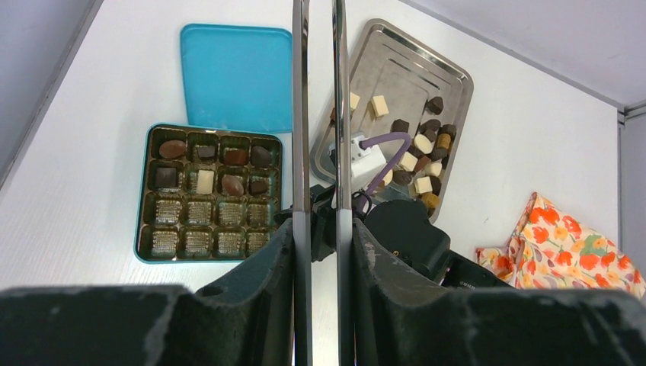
Query: Quick one: is the tray located at column 216, row 226 under 6 inches wide?
Result: nope
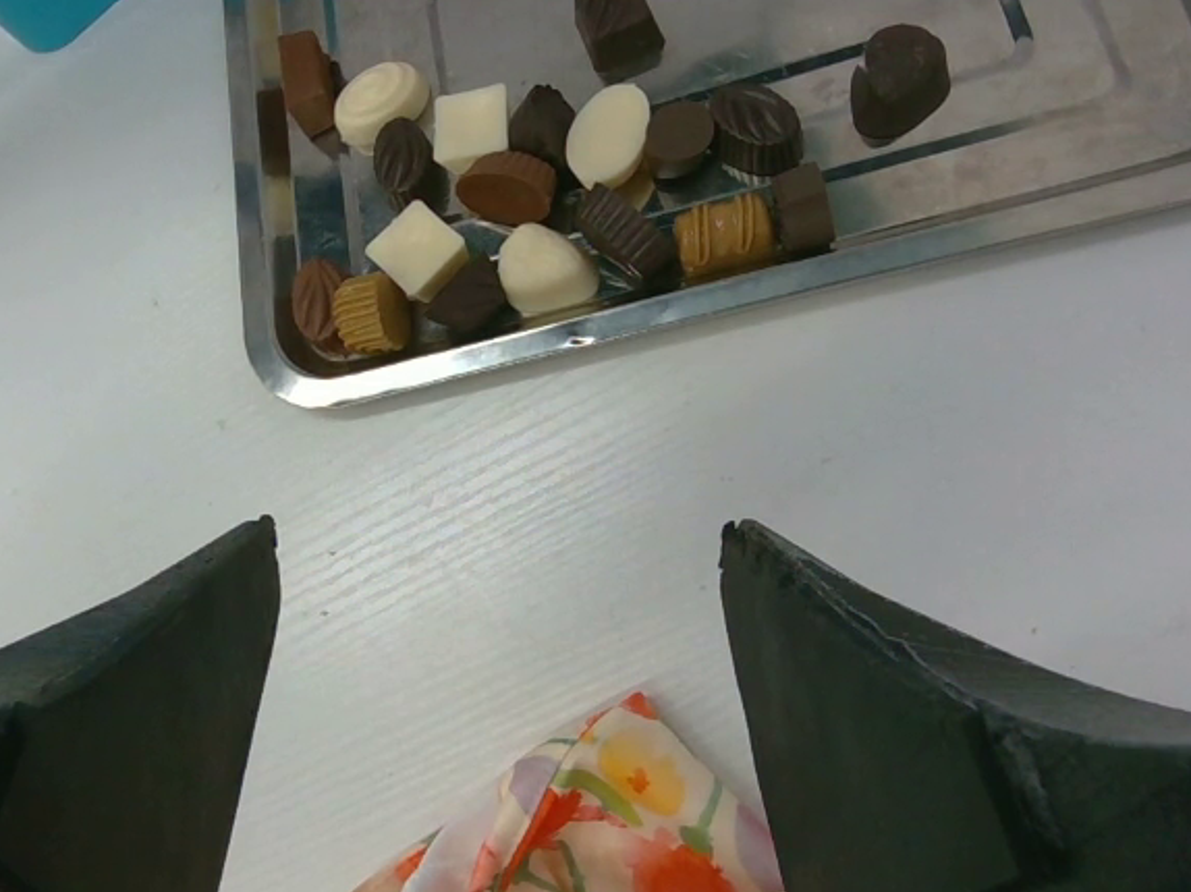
Query: Quick one: is the chocolate located at column 752, row 113 under 0.5 inches wide?
Result: nope
